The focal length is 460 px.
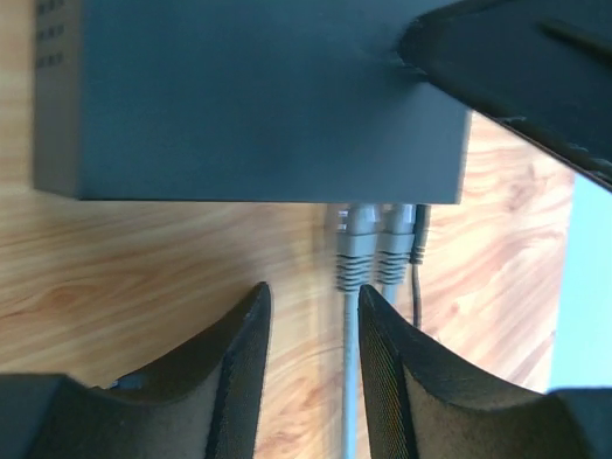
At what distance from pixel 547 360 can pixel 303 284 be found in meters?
0.423

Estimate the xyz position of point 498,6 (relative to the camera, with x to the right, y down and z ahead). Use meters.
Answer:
(0.046, -0.054, 0.108)

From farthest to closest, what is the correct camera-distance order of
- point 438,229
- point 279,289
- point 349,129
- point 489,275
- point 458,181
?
1. point 489,275
2. point 438,229
3. point 458,181
4. point 279,289
5. point 349,129

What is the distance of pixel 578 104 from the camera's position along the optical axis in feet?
0.327

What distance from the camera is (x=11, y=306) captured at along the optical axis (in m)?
0.098

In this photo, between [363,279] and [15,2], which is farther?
[363,279]

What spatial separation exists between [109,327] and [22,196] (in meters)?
0.038

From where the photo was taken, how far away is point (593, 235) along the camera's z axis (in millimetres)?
483

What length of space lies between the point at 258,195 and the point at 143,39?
4.3cm

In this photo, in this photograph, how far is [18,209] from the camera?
9.6 centimetres

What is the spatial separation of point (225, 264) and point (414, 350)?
6.9cm

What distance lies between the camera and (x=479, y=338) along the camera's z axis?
1.031ft

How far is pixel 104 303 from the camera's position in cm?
11.3

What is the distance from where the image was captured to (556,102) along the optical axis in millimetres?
102

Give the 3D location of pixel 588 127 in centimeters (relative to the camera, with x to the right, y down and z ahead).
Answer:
(6.3, -2.3, 9.9)

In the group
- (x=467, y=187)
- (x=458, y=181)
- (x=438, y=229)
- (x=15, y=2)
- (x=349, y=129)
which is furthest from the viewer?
(x=467, y=187)

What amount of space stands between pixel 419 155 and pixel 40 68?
0.119m

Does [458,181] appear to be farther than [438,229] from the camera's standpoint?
No

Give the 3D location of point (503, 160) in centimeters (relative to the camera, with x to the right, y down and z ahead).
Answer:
(13.0, -4.5, 29.5)

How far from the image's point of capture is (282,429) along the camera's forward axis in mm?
172

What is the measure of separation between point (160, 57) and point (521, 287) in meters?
0.358

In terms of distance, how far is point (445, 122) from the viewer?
17.2 cm

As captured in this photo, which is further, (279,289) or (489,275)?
(489,275)
